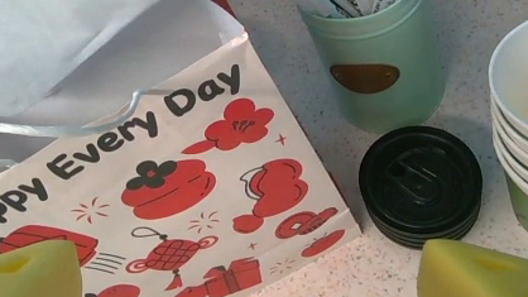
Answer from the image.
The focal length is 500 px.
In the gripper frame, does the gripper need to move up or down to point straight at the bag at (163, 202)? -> Down.
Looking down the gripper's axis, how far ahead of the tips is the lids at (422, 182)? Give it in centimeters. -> 24.8 centimeters.
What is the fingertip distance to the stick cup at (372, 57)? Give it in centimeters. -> 32.5 centimeters.
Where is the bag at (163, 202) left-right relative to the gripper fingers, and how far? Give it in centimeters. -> 5.0 centimeters to the left.
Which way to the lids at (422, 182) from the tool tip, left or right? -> Right.
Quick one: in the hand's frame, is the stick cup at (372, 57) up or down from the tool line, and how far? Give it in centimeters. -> 8.6 centimeters down.
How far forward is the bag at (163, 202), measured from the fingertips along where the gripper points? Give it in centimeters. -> 17.2 centimeters.
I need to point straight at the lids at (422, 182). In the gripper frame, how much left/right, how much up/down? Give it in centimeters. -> 14.2 centimeters to the right and 17.3 centimeters down.
